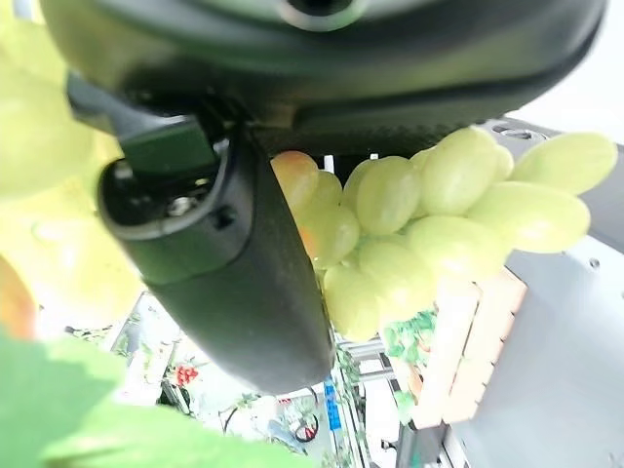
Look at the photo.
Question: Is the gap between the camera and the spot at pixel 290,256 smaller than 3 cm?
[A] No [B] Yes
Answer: A

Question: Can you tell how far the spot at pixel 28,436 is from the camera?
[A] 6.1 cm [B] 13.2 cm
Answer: A

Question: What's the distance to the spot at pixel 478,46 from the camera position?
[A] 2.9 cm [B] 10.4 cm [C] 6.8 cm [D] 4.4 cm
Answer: D

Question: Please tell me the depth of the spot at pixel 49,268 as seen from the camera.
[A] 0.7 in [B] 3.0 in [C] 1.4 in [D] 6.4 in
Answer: B

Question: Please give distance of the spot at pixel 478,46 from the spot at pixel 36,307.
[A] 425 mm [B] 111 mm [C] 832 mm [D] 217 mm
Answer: B

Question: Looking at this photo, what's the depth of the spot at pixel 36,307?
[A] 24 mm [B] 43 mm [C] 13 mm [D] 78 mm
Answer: D

